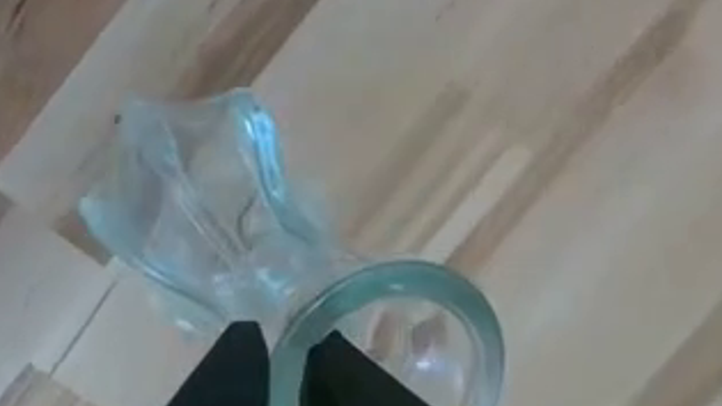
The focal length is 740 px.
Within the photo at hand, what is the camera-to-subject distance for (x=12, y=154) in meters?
0.208

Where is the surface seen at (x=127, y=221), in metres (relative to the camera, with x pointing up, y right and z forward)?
(-0.006, -0.072, 0.220)

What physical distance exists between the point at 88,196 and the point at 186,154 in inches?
1.31

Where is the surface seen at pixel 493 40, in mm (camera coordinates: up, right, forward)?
(51, 40, 246)

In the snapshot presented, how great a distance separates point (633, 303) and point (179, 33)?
0.184 m

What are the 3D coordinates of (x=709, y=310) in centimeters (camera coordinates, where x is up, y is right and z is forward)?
(-3.9, 12.3, 29.2)

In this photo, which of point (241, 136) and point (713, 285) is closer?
point (241, 136)

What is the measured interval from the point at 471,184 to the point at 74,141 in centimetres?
12.8

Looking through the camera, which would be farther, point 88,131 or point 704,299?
point 704,299

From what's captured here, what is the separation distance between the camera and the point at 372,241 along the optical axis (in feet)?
0.813

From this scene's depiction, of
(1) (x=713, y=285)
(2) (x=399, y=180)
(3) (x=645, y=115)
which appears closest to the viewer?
(2) (x=399, y=180)

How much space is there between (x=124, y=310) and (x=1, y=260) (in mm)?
42

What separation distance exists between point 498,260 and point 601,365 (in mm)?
60

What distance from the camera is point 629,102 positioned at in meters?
0.265

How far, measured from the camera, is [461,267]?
0.259m

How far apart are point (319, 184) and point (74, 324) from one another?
0.090 metres

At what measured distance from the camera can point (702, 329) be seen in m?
0.293

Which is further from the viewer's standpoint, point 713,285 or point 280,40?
point 713,285

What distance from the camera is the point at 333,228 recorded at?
0.243 meters

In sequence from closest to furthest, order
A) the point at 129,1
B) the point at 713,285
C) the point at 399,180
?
1. the point at 129,1
2. the point at 399,180
3. the point at 713,285

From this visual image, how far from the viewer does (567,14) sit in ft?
0.827

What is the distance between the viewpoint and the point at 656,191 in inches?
10.84

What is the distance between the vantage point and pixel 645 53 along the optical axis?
0.263m
